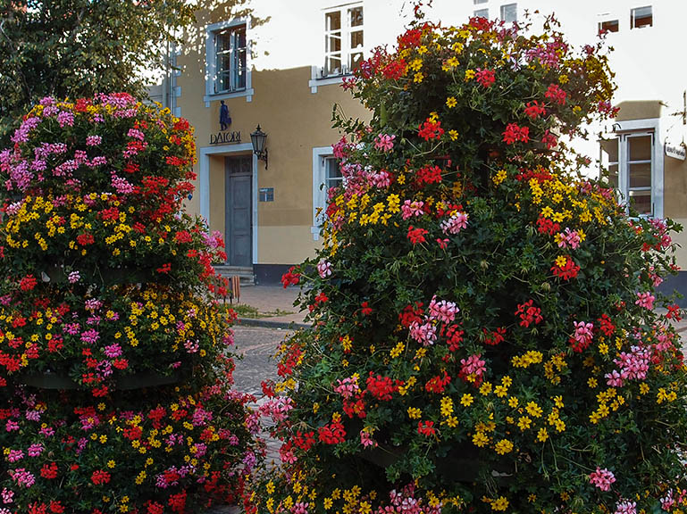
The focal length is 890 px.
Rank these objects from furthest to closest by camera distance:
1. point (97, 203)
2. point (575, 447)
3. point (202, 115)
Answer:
point (202, 115) → point (97, 203) → point (575, 447)

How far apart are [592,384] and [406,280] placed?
2.23 feet

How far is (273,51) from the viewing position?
21.9 metres

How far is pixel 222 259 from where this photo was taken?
16.5 ft

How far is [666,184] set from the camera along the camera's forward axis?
15.9 m

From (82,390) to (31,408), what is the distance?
32 cm

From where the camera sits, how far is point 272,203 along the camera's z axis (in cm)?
2169

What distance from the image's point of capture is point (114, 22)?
18797 mm

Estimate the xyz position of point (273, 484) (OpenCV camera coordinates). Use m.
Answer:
(-0.26, 0.87, 3.37)

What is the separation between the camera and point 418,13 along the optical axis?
11.0ft

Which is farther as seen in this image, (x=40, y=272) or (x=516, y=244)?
(x=40, y=272)

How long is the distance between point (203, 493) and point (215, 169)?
19079 mm

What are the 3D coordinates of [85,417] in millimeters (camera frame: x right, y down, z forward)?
(-1344, 837, 4676)

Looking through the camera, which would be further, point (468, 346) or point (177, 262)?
point (177, 262)

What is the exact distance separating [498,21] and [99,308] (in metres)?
2.58

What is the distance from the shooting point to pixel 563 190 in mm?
2929

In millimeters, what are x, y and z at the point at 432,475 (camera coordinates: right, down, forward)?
(292, 714, 2889)

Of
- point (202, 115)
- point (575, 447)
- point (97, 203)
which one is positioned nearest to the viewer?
point (575, 447)

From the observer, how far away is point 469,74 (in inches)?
119

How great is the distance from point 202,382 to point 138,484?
71cm

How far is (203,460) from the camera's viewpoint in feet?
15.7

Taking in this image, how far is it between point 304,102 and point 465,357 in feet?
61.7

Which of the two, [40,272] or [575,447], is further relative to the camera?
[40,272]
